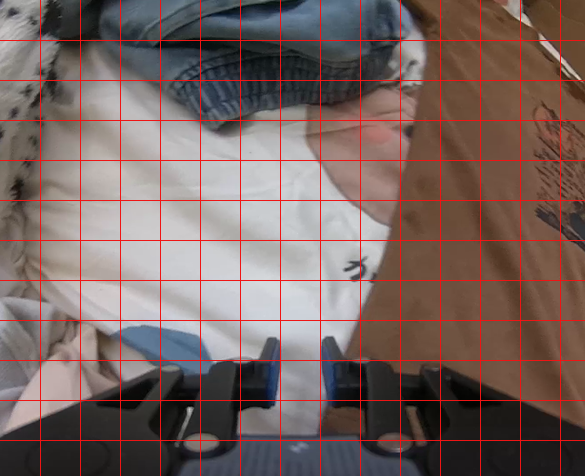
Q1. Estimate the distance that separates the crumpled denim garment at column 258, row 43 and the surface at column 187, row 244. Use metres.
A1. Approximately 0.13 m

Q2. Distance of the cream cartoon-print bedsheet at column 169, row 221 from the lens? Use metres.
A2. Approximately 0.18 m

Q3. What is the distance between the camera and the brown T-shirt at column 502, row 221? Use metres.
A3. Approximately 0.24 m

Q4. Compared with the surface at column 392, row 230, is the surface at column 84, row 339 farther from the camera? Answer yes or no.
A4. No

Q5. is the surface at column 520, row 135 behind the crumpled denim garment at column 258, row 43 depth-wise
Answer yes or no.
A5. Yes

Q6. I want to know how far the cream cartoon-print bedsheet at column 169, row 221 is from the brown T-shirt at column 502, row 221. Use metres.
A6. Approximately 0.25 m

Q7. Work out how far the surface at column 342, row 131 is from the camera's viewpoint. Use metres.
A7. Approximately 0.23 m

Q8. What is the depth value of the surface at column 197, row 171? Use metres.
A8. Approximately 0.19 m

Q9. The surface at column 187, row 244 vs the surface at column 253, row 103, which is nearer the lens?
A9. The surface at column 187, row 244

